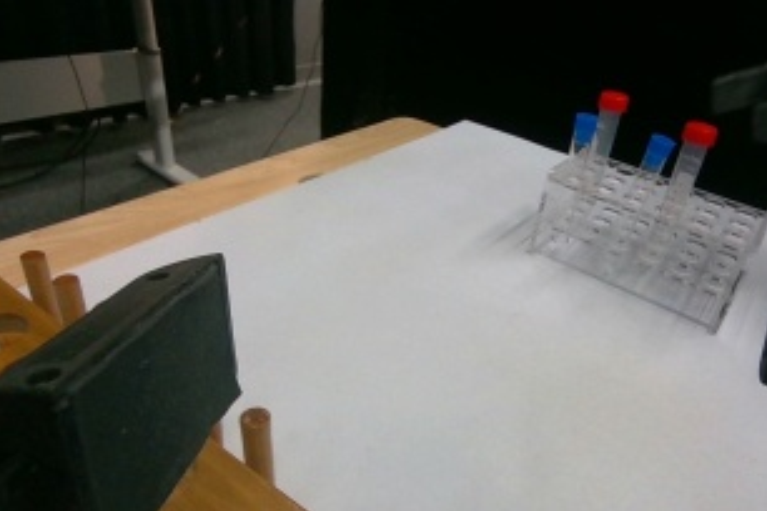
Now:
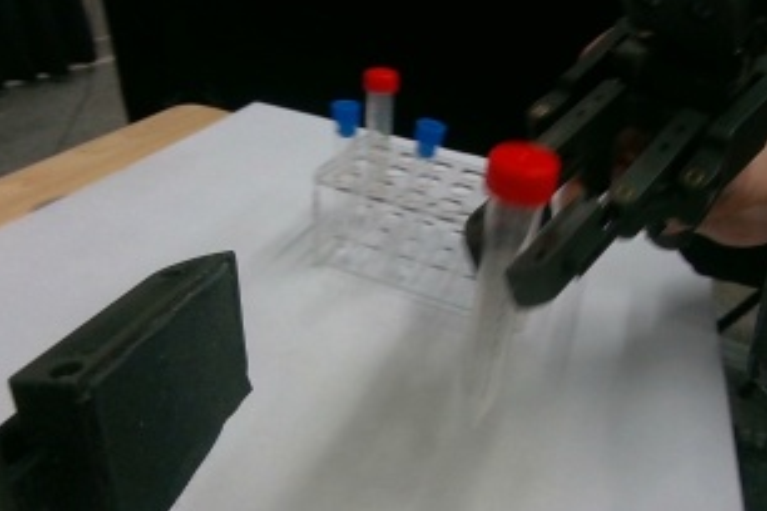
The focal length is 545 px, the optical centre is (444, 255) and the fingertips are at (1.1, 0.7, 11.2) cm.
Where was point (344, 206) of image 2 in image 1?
[567, 202]
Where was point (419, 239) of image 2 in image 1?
[630, 236]
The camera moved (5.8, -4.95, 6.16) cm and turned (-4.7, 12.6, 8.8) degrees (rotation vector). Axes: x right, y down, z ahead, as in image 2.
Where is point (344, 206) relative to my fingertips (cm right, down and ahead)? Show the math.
Same point in image 1: (567, 202)
Lens distortion: small
Corrected for the turn = (567, 202) rotated by (4.7, -12.6, -8.8) degrees = (433, 149)
Shift in x = 433 - 344 = 89 px
Pixels from centre = 433 - 444 = -11 px
Depth = (focal length × move right - pixels from centre × move ahead) / shift = (545 × 5.8 - (-11) × 6.16) / 89 = (3161 - (-67.76)) / 89 = 3228.76 / 89 = 36.3 cm
Right of the camera = (x - centre x) × depth / focal length = (344 - 444) × 36.3 / 545 = -6.7 cm
Down from the camera = (y - centre y) × depth / focal length = (206 - 255) × 36.3 / 545 = -3.3 cm
Offset = (right, down, depth) - fingertips = (-6.7, -3.3, 36.3) - (1.1, 0.7, 11.2) = (-7.8, -4.0, 25.1) cm
Between the fingers? no
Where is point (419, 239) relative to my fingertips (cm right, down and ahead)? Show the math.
Same point in image 1: (630, 236)
Lens distortion: small
Corrected for the turn = (630, 236) rotated by (4.7, -12.6, -8.8) degrees = (497, 175)
Shift in x = 497 - 419 = 78 px
Pixels from centre = 497 - 444 = 53 px
Depth = (focal length × move right - pixels from centre × move ahead) / shift = (545 × 5.8 - 53 × 6.16) / 78 = (3161 - 326.48) / 78 = 2834.52 / 78 = 36.3 cm
Right of the camera = (x - centre x) × depth / focal length = (419 - 444) × 36.3 / 545 = -1.7 cm
Down from the camera = (y - centre y) × depth / focal length = (239 - 255) × 36.3 / 545 = -1.1 cm
Offset = (right, down, depth) - fingertips = (-1.7, -1.1, 36.3) - (1.1, 0.7, 11.2) = (-2.8, -1.8, 25.1) cm
Between the fingers? no
